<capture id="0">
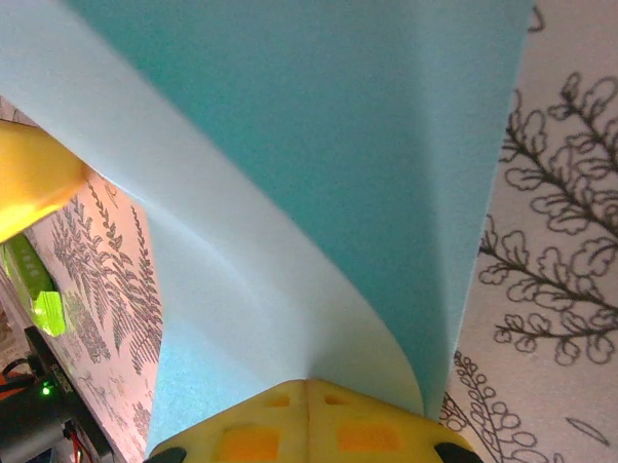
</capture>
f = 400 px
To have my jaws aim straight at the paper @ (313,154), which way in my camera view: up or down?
up
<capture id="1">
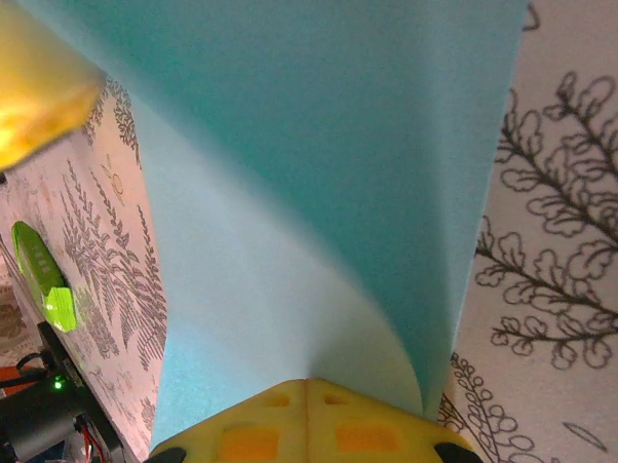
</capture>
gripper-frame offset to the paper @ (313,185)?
0.0 cm to the right / 5.1 cm up / 0.1 cm forward
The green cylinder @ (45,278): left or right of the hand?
left
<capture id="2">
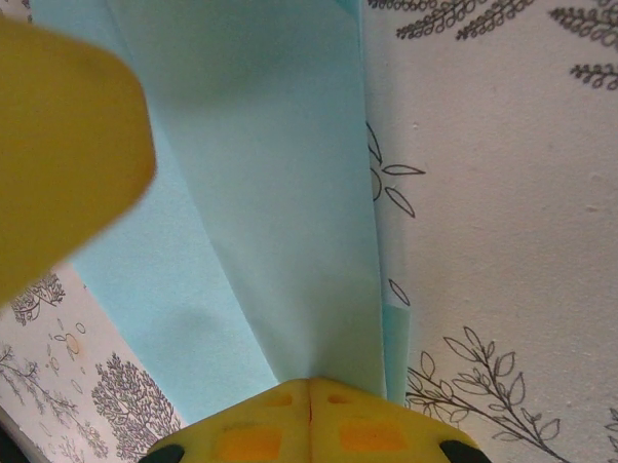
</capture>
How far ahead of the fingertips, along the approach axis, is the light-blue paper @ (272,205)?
1.1 cm
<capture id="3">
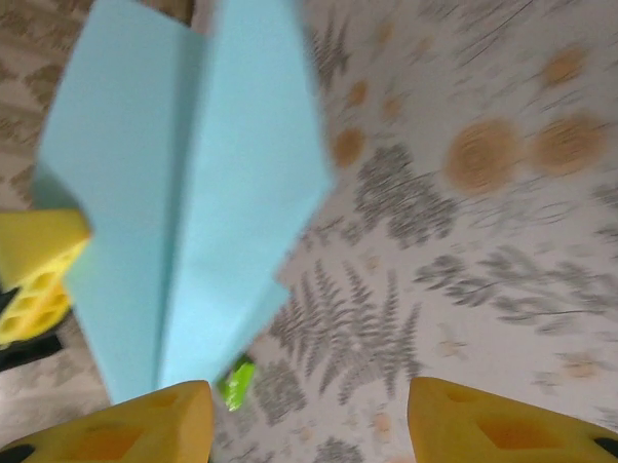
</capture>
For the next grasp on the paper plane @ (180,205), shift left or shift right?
left
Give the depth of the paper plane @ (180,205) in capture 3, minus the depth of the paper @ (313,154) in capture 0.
9.7 cm
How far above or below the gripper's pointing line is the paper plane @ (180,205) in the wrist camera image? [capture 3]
1.6 cm up
